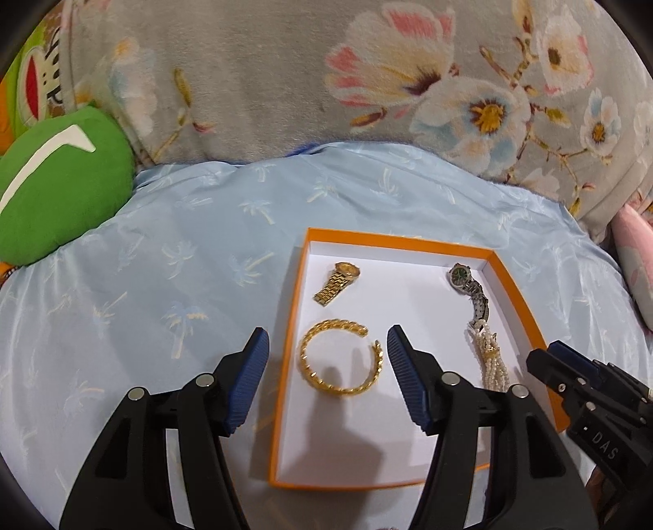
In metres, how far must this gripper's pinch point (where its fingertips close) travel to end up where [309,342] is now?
0.05

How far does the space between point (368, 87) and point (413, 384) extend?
1.184 ft

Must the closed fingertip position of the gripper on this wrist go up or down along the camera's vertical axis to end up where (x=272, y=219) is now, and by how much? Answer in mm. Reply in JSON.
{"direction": "up", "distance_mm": 85}

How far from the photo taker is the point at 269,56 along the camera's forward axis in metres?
0.25

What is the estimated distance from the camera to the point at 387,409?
5.49 inches

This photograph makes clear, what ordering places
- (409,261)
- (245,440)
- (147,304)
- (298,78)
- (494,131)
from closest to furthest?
(245,440), (147,304), (409,261), (298,78), (494,131)

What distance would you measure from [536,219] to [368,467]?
44.0 centimetres

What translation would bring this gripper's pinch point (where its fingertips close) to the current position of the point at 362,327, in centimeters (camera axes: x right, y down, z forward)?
(2.7, 1.3, 5.3)

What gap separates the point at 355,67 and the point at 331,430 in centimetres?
39.6

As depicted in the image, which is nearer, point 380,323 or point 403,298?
point 380,323

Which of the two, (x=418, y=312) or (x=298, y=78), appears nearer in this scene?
(x=418, y=312)

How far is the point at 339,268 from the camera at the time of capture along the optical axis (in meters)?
0.22

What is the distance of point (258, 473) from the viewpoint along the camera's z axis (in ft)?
0.33

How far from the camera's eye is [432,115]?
31.0 centimetres

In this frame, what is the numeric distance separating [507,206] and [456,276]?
21.6 centimetres

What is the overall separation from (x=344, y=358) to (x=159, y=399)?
0.13m

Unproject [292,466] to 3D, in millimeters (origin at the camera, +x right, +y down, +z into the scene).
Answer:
(-19, 115, 108)

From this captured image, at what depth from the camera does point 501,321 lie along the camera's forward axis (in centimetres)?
19.8

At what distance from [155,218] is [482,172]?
20.61 inches

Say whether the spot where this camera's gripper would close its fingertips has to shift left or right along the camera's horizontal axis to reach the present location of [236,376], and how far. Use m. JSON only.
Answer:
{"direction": "left", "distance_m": 0.030}

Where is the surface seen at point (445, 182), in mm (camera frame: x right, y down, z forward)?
(174, -121, 324)

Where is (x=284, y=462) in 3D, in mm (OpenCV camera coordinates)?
(-24, 113, 109)

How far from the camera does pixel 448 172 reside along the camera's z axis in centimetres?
33.5

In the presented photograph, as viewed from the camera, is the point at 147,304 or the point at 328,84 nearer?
the point at 147,304

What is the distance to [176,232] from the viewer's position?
24.0cm

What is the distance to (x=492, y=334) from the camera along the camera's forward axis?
0.582 ft

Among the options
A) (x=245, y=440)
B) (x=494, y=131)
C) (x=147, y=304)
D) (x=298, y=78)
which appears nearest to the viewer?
(x=245, y=440)
